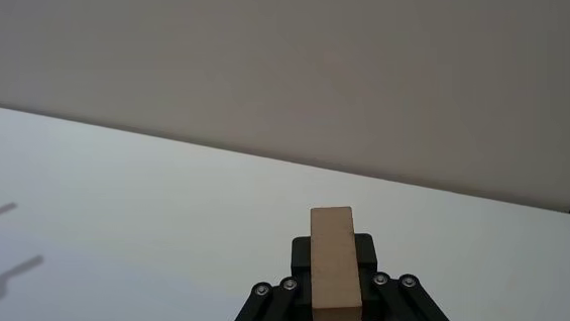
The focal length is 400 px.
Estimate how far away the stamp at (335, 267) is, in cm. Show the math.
Actual span ≈ 1.7 cm
Edge pixels: (310, 269), (357, 267)
Apparent span = √((357 − 310)² + (269 − 267)²) = 47 px
Depth = focal length × actual span ÷ apparent span = 400 × 1.7 ÷ 47 = 14.5 cm
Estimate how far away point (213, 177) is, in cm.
41.8
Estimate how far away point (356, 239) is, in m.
0.160
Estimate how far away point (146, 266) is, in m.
0.319
